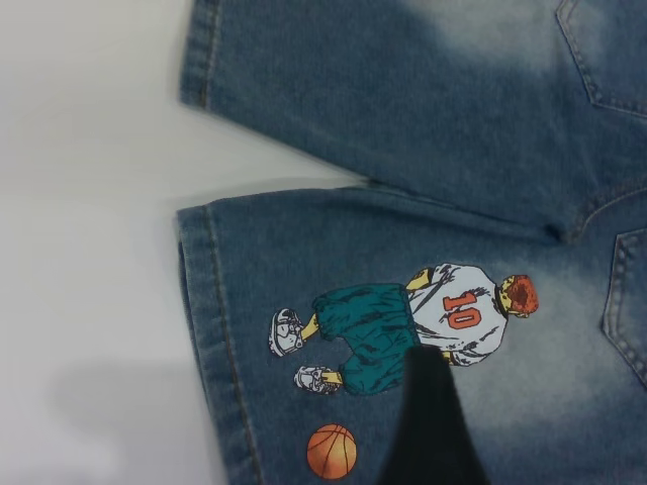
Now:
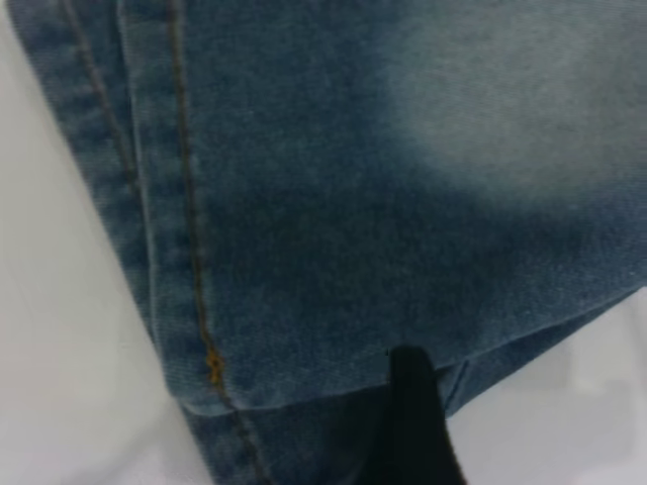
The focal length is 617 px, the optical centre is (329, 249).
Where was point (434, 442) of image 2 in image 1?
on the gripper
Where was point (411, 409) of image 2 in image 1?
on the gripper
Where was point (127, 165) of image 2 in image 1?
out of view
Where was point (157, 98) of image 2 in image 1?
out of view
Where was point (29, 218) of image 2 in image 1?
out of view
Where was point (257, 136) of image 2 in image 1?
out of view
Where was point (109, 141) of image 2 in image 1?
out of view
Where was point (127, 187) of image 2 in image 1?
out of view
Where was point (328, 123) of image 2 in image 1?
out of view
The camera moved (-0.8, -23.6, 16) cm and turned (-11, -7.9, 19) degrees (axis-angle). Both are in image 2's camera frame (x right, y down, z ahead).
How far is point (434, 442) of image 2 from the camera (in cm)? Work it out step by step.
In image 1: it moves with the camera, so can't triangulate
Estimated depth ~ 9.1 cm
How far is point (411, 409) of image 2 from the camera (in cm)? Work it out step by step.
In image 1: it moves with the camera, so can't triangulate
Estimated depth ~ 10.0 cm
